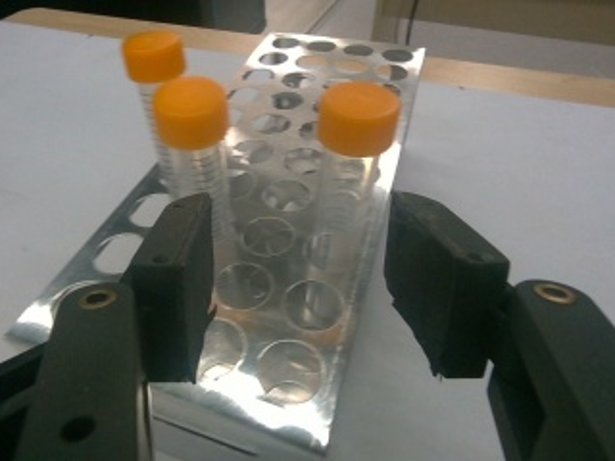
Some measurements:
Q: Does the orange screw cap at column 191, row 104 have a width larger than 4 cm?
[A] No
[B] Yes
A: A
